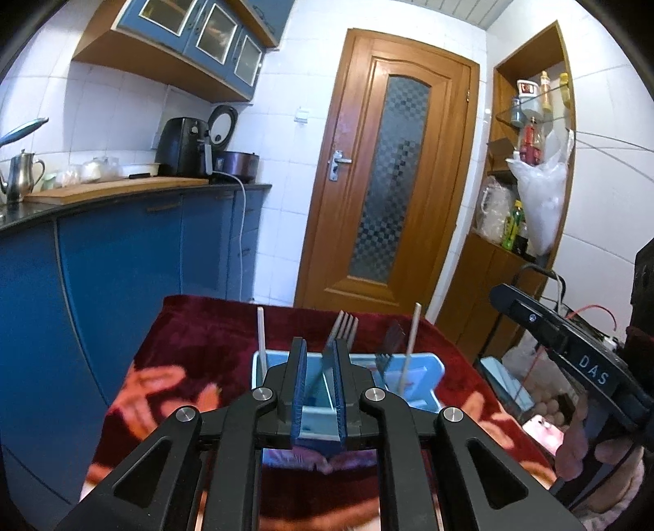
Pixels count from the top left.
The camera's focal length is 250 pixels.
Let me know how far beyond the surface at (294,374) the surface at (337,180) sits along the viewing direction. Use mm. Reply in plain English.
In this image, the surface at (337,180) is behind the surface at (294,374) by roughly 1248 millimeters.

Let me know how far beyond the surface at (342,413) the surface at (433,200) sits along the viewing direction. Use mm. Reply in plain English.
In this image, the surface at (433,200) is behind the surface at (342,413) by roughly 1235 millimeters.

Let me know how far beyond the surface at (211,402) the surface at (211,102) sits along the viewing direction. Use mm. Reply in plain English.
In this image, the surface at (211,102) is behind the surface at (211,402) by roughly 953 millimeters.

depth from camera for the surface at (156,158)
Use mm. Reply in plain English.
Measured from the camera, the surface at (156,158) is 850 millimeters away.

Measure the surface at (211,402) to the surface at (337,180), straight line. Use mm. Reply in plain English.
The real-world distance between the surface at (211,402) and the surface at (337,180) is approximately 1312 millimeters.

